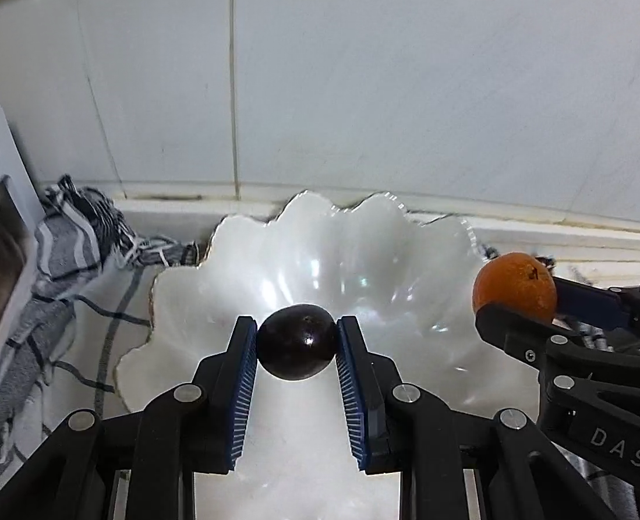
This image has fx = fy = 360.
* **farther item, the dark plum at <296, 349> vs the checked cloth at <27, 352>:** checked cloth
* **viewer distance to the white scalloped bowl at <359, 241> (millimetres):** 278
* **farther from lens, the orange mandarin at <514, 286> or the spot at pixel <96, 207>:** spot at pixel <96, 207>
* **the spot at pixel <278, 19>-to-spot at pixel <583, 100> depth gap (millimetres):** 37
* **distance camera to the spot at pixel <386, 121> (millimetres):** 244
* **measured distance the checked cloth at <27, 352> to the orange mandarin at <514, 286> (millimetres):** 311
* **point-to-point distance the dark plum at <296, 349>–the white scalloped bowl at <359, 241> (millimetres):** 174
